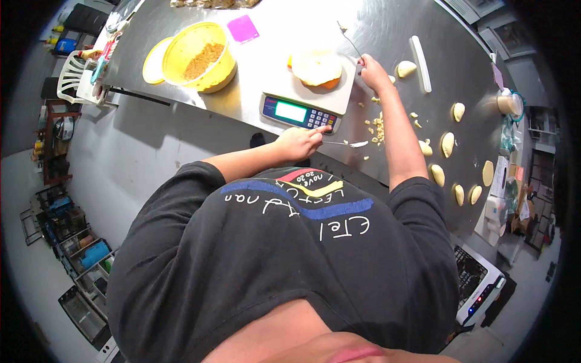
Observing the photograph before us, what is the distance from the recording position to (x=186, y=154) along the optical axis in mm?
1385

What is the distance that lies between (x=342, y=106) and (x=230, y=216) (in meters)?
0.38

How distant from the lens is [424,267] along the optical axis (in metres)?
0.14

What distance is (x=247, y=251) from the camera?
14.5 centimetres

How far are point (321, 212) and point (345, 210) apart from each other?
0.03 metres

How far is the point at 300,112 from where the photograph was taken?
0.44 meters

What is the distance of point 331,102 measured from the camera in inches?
16.00

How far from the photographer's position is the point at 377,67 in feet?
1.09

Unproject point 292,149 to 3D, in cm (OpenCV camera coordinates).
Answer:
(1.8, -8.2, 41.8)

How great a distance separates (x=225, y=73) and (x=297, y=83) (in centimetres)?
19.2

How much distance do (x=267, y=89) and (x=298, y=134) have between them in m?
0.14

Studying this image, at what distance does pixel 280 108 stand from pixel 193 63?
32.2 cm

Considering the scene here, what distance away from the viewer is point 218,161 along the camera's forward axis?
0.33m

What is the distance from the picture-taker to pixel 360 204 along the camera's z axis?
20.1cm

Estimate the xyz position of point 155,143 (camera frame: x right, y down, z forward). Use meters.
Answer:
(-1.186, -0.382, 1.379)

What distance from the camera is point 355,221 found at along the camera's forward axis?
0.625 feet

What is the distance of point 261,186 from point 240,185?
0.02 metres

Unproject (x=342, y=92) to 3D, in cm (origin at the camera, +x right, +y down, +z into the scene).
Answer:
(14.3, -22.9, 39.8)
